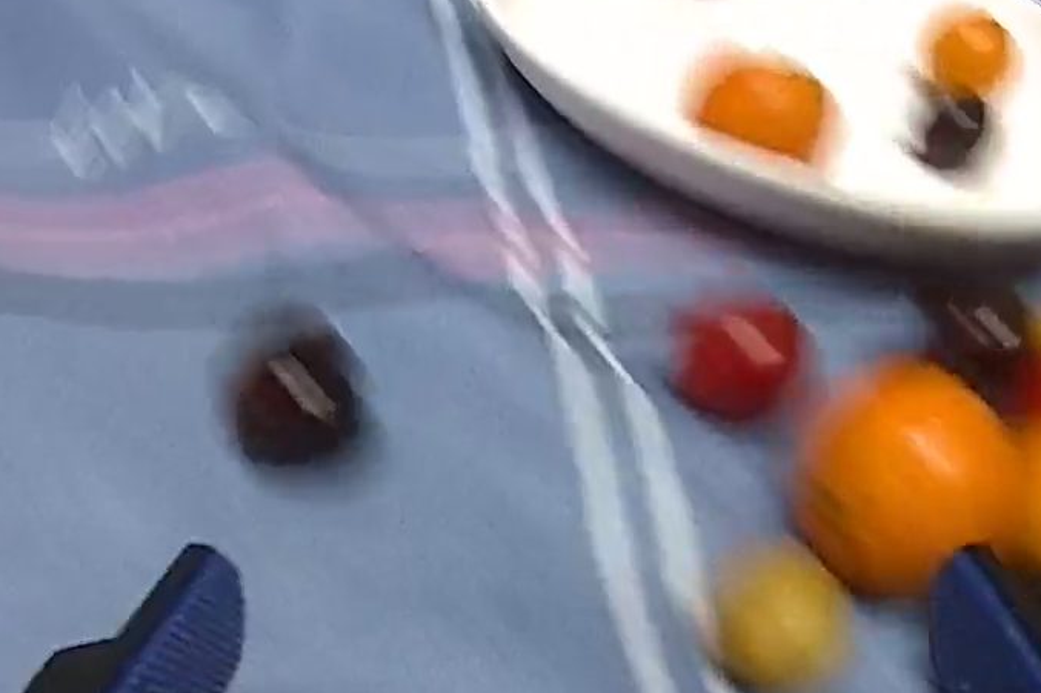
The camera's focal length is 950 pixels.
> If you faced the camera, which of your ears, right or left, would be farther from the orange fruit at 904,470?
right
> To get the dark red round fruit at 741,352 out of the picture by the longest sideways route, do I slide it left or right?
left
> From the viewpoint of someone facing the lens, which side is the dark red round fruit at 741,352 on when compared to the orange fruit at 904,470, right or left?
right
